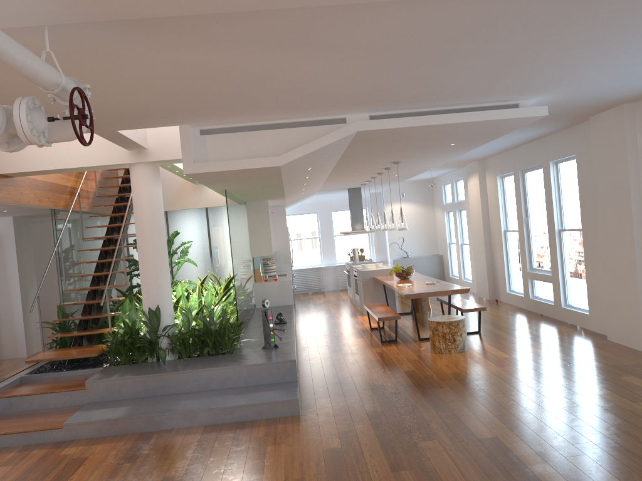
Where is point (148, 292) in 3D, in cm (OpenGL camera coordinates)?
(-191, -58, -615)

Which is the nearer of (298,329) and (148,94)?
(148,94)

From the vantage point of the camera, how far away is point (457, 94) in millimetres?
4786

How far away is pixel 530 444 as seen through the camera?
3.93 metres

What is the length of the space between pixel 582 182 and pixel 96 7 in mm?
6596

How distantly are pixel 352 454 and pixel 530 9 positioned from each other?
10.2ft

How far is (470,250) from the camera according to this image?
474 inches

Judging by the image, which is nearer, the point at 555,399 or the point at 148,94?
the point at 148,94

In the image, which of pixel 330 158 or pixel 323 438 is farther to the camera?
pixel 330 158

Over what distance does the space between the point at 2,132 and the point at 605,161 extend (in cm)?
618

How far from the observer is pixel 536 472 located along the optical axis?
11.5ft

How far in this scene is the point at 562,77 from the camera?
4.52 m

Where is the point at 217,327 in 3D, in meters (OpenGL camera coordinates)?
(-1.25, -1.05, -6.72)

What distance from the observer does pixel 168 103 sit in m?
4.20

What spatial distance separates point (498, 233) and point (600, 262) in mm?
3400

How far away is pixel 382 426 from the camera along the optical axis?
455 centimetres

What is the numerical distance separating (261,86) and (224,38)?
1.01 metres

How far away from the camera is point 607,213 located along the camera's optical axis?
650 centimetres

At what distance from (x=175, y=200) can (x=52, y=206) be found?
3.20 m

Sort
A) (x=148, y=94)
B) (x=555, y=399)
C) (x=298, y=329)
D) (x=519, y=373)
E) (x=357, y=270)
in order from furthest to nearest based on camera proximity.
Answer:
(x=357, y=270) → (x=298, y=329) → (x=519, y=373) → (x=555, y=399) → (x=148, y=94)

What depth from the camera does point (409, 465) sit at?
3771mm

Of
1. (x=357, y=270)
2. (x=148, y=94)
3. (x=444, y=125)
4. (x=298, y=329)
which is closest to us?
(x=148, y=94)

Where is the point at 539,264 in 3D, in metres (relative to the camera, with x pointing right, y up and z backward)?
(3.50, -0.39, -8.90)
